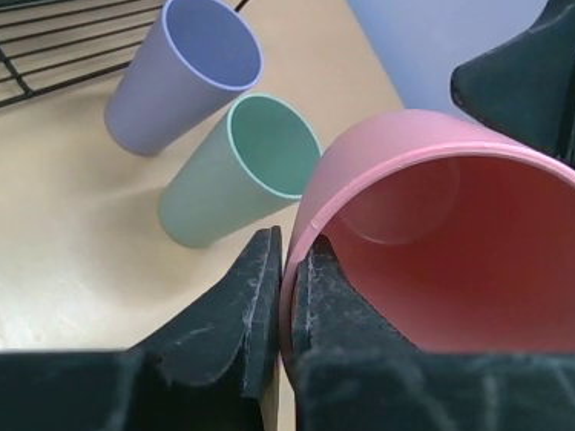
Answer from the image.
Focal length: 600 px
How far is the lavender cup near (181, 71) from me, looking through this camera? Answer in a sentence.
Along the camera's viewing axis, the lavender cup near (181, 71) is 41.3cm out.
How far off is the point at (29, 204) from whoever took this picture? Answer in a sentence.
The distance from the camera to the point at (29, 204) is 43.3cm.
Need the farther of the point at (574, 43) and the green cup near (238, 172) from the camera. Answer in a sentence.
Measured from the camera, the farther of the point at (574, 43) and the green cup near (238, 172) is the green cup near (238, 172).
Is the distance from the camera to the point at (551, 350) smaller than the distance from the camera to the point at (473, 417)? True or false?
False
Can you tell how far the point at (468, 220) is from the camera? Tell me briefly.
The point at (468, 220) lies at roughly 18.2cm from the camera.
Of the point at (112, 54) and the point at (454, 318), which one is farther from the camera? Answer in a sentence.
Out of the point at (454, 318) and the point at (112, 54), the one further from the camera is the point at (112, 54).
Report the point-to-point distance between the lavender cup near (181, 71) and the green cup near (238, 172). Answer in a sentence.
The green cup near (238, 172) lies at a distance from the lavender cup near (181, 71) of about 8.1cm.
